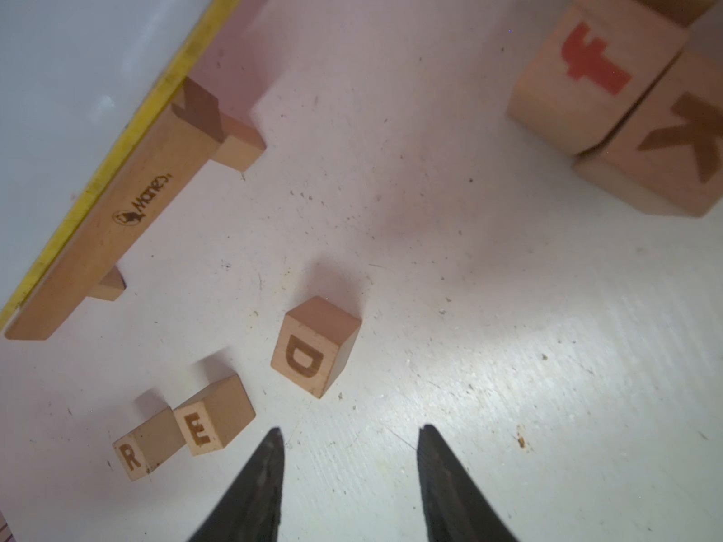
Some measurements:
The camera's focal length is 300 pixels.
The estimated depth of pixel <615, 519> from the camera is 13.5 cm.
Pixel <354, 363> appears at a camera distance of 16.9 cm.
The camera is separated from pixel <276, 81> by 15.5 cm.
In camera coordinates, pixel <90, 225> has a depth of 13.7 cm.
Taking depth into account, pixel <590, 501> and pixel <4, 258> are 31.7 cm apart.
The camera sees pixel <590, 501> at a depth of 13.7 cm.
